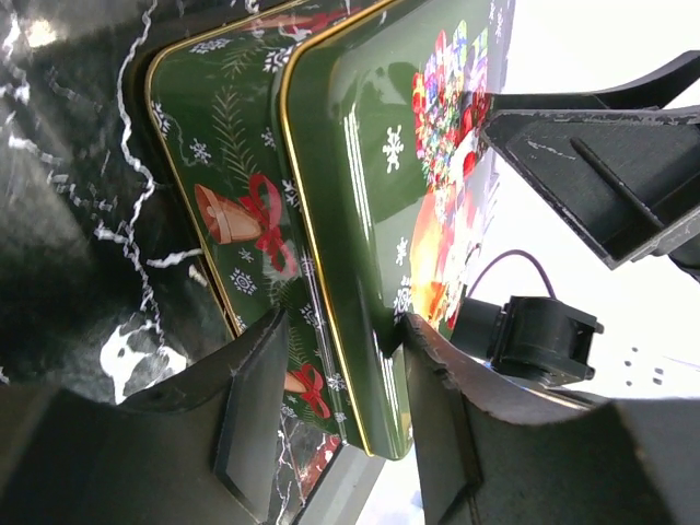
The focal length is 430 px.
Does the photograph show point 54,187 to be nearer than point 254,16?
Yes

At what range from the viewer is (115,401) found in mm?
129

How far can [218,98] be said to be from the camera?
10.1 centimetres

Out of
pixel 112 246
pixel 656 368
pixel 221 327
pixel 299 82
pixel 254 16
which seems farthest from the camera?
pixel 656 368

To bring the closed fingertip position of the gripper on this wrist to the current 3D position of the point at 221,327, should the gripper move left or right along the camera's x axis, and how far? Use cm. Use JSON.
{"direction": "left", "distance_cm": 4.9}

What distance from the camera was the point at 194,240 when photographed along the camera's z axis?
0.469ft

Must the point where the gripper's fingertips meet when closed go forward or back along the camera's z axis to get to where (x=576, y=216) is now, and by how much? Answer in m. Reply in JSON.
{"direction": "forward", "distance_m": 0.034}

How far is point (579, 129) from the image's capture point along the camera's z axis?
170 mm

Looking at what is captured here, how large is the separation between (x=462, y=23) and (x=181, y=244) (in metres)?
0.12

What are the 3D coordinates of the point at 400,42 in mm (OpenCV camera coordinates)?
(13, -59, 111)

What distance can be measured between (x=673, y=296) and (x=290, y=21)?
0.79 m

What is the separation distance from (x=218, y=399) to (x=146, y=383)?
0.261 ft

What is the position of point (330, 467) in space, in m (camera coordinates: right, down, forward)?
(-0.015, 0.144, 0.305)

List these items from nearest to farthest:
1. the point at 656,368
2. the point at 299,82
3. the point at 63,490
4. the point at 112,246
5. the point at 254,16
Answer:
the point at 63,490
the point at 299,82
the point at 112,246
the point at 254,16
the point at 656,368

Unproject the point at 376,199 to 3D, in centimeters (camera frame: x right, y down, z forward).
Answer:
(0.7, -1.8, 11.2)

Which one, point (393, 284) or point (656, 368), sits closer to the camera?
point (393, 284)

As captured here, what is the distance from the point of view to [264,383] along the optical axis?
95mm

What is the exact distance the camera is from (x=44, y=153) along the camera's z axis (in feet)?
0.32

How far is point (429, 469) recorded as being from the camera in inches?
3.65

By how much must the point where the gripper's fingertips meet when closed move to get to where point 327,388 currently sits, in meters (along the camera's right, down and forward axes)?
(-0.007, 0.025, 0.005)

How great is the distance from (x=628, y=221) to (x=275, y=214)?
0.15 m

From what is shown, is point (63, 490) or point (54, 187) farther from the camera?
point (54, 187)

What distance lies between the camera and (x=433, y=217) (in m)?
0.16

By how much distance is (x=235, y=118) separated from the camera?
10.1 cm

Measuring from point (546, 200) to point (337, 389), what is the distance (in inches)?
4.73

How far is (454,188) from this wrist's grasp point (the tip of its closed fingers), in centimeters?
7.3

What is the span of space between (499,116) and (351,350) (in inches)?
4.54
